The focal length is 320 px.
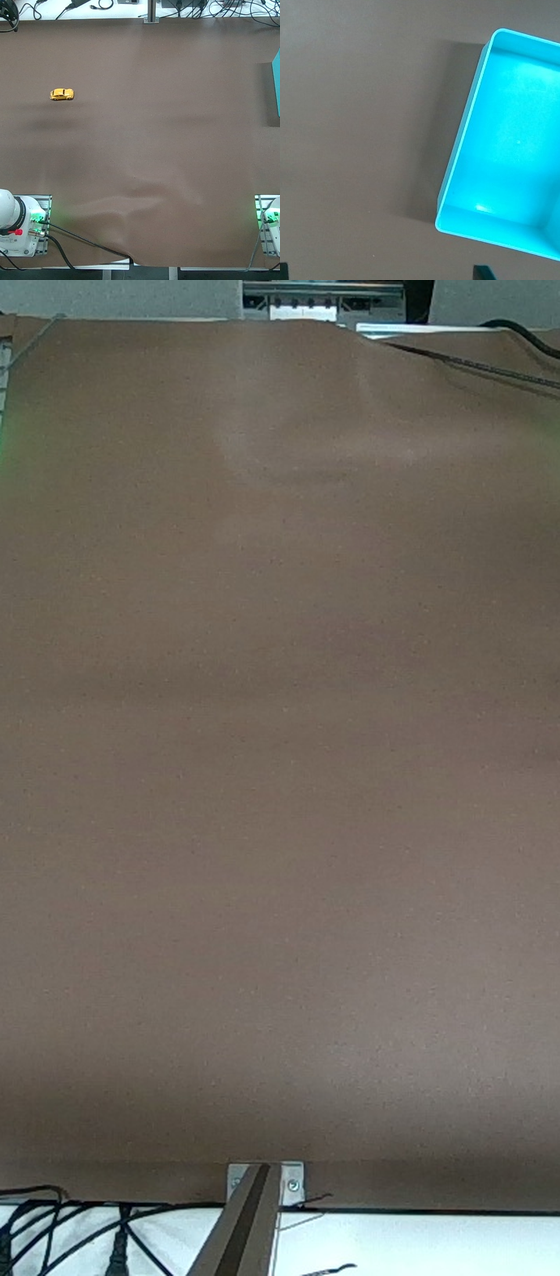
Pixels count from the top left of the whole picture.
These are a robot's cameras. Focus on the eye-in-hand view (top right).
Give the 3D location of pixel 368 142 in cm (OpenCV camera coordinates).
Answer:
(-9.5, 0.5, 57.7)

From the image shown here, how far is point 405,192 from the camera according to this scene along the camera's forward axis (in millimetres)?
596

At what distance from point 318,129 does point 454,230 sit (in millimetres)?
302

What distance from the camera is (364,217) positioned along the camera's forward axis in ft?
1.983

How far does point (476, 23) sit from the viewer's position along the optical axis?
0.543m

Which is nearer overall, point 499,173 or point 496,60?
point 496,60

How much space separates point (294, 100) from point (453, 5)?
1.057 feet

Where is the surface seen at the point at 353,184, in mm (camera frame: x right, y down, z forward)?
(-128, 86, 592)

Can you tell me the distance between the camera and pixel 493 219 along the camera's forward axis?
59.4 cm

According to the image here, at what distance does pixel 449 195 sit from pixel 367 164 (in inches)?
6.50

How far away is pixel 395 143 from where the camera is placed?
57.9cm

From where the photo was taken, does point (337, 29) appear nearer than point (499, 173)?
Yes

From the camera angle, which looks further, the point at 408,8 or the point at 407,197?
the point at 407,197

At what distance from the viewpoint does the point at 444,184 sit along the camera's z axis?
21.12 inches

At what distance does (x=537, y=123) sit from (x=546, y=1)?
0.666 ft

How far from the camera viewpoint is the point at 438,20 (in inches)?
21.29

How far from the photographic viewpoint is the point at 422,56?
0.551 meters
